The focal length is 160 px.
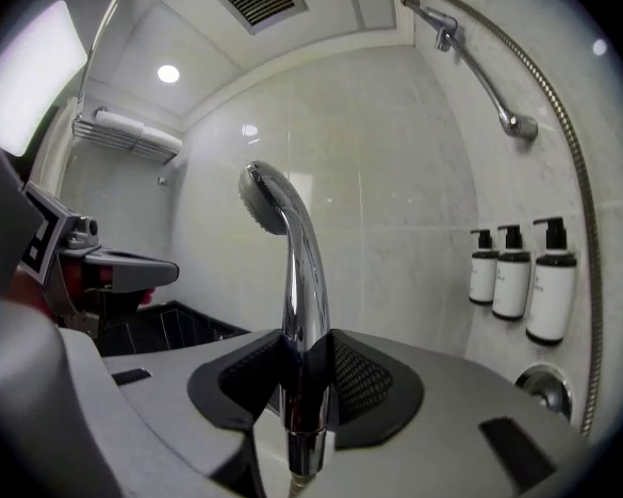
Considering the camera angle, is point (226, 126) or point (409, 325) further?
point (226, 126)

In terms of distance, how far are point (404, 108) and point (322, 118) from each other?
275 millimetres

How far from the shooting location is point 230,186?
2.028 feet

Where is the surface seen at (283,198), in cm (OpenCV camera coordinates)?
(-2.1, -3.9, 11.8)

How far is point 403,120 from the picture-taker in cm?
37.2

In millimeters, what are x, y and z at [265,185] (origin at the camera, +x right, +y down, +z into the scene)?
(-35, -49, 116)

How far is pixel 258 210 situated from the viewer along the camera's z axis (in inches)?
4.81

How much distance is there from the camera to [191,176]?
0.746 metres

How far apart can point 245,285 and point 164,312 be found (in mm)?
762

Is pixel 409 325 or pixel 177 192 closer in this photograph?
pixel 409 325

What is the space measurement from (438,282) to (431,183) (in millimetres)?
268

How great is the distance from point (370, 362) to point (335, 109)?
659mm

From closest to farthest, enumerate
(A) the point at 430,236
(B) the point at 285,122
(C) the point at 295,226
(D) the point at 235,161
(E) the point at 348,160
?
(C) the point at 295,226, (A) the point at 430,236, (E) the point at 348,160, (B) the point at 285,122, (D) the point at 235,161

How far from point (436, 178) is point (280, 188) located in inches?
18.04

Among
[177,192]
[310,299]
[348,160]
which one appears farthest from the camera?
[177,192]

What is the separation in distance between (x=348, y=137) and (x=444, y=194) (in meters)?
0.327

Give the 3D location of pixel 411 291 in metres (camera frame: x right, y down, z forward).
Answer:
(0.271, 0.115, 0.391)

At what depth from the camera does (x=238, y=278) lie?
61.1 centimetres

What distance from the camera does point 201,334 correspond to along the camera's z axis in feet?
2.461

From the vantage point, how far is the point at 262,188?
116mm

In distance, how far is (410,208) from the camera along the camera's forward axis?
1.265 ft

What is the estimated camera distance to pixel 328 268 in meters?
0.474

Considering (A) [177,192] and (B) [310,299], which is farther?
(A) [177,192]
